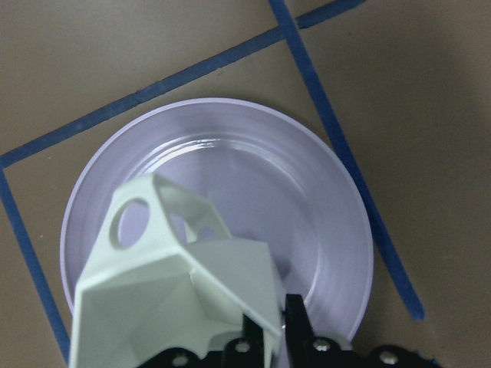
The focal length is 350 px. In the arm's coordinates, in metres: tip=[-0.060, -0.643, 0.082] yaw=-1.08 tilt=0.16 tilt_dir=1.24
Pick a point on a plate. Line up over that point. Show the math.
Plate: pixel (280, 189)
Where the gripper would land: (275, 312)
Gap right in the image ≈ 0.002 m
Gap up in the image ≈ 0.055 m
Image right, in the arm's axes = (cos(yaw), sin(yaw)) = (cos(-1.08), sin(-1.08)) = (0.471, -0.882)
Image up, in the arm's axes = (-sin(yaw), cos(yaw)) = (0.882, 0.471)
Move = gap right × image right + gap up × image up = 0.002 × (0.471, -0.882) + 0.055 × (0.882, 0.471) = (0.049, 0.024) m
Target = tip + move = (-0.060, -0.643) + (0.049, 0.024) = (-0.011, -0.619) m
Distance to move = √(0.049² + 0.024²) = 0.055 m
Lined up before moving (within 0.02 m)? 0.055 ≥ 0.02, so no
